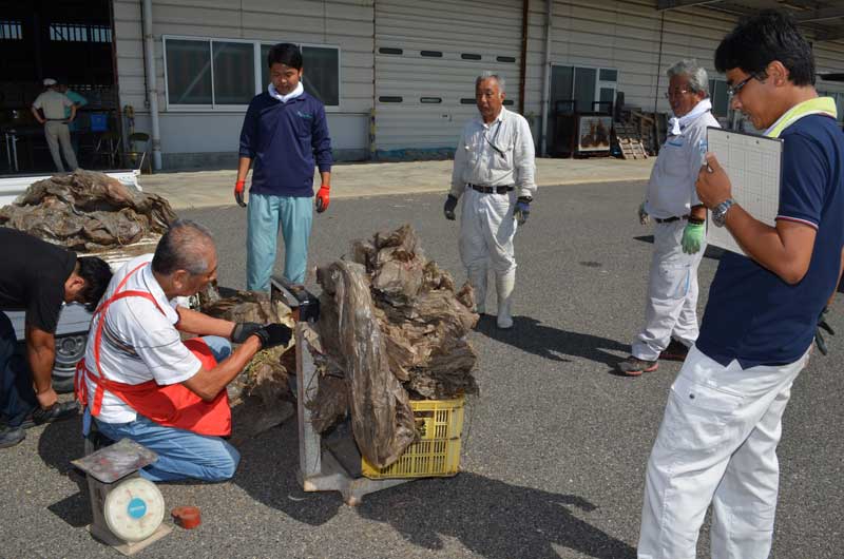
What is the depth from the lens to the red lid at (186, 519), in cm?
329.3
